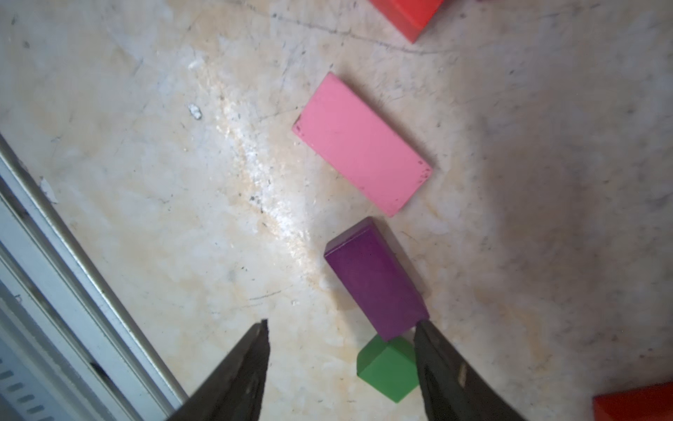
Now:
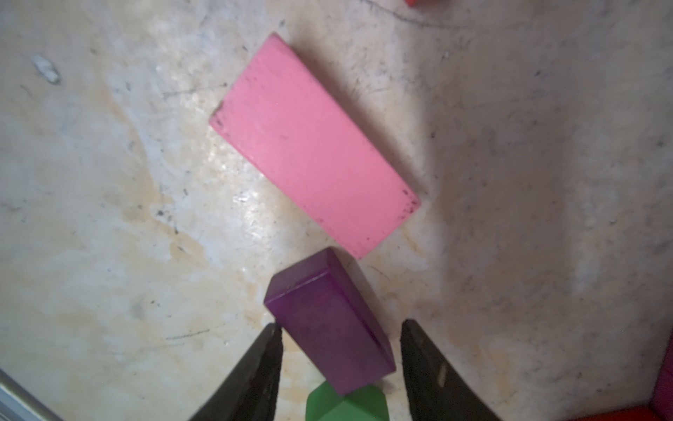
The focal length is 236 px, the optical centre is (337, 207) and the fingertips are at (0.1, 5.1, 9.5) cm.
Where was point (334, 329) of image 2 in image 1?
[375, 278]
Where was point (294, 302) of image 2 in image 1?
[345, 255]
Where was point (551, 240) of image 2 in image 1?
[552, 200]
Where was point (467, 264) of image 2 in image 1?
[481, 225]
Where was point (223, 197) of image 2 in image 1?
[294, 183]
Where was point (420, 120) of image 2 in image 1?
[428, 115]
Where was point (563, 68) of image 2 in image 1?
[531, 66]
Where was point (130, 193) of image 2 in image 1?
[234, 186]
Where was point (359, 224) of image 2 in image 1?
[388, 189]
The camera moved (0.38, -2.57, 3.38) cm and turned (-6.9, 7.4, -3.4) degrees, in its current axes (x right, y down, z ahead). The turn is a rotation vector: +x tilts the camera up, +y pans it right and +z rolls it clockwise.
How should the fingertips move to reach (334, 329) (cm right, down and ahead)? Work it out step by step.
Match in image 1: (375, 278)
Lens distortion: small
Corrected for the turn = (375, 278) rotated by (6.9, -7.4, 3.4) degrees = (340, 248)
Disparity in y = 248 - 329 = -81 px
Pixels from centre = 248 - 207 = 41 px
Depth = (focal length * move down - pixels from centre * move ahead) / disparity = (236 * (-2.57) - 41 * 3.38) / (-81) = (-606.52 - 138.58) / (-81) = -745.1 / (-81) = 9.2 cm
Right of the camera: about -0.1 cm
Down from the camera: about 4.4 cm
From the fingertips = (right, down, depth) - fingertips = (-0.1, 4.4, 9.2) - (0.1, 5.1, 9.5) = (-0.2, -0.7, -0.3) cm
Between the fingers? yes
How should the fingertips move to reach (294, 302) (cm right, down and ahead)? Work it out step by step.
Match in image 1: (345, 255)
Lens distortion: small
Corrected for the turn = (345, 255) rotated by (6.9, -7.4, 3.4) degrees = (313, 226)
Disparity in y = 226 - 302 = -76 px
Pixels from centre = 226 - 207 = 19 px
Depth = (focal length * move down - pixels from centre * move ahead) / disparity = (236 * (-2.57) - 19 * 3.38) / (-76) = (-606.52 - 64.22) / (-76) = -670.74 / (-76) = 8.8 cm
Right of the camera: about -1.6 cm
Down from the camera: about 3.3 cm
From the fingertips = (right, down, depth) - fingertips = (-1.6, 3.3, 8.8) - (0.1, 5.1, 9.5) = (-1.7, -1.8, -0.7) cm
Between the fingers? no
